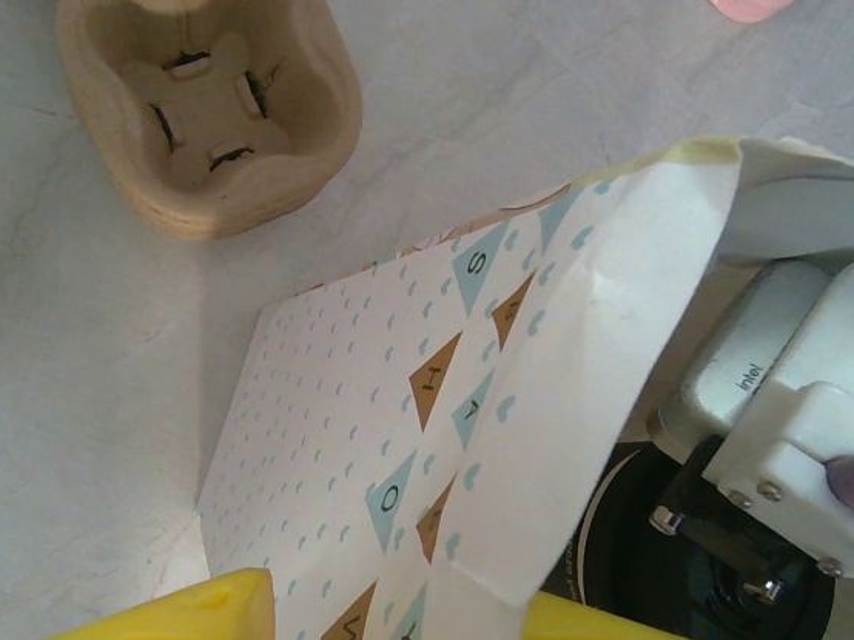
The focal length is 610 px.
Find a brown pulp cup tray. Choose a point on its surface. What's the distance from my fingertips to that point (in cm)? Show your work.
Where the fingertips would meet: pixel (358, 601), depth ≈ 9.3 cm
Brown pulp cup tray: pixel (219, 107), depth ≈ 26.9 cm
Forward = object depth - fingertip depth = 26.9 - 9.3 = 17.6 cm
Right of the fingertips ≈ -6.1 cm
Down from the fingertips ≈ -15.3 cm
Distance = √(forward² + right² + down²) = √(17.6² + (-6.1)² + (-15.3)²) = 24.1 cm
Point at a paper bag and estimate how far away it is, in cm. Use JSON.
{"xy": [432, 404], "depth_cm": 9.7}
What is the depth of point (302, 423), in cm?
16.2
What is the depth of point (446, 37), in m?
0.348
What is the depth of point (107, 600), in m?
0.292
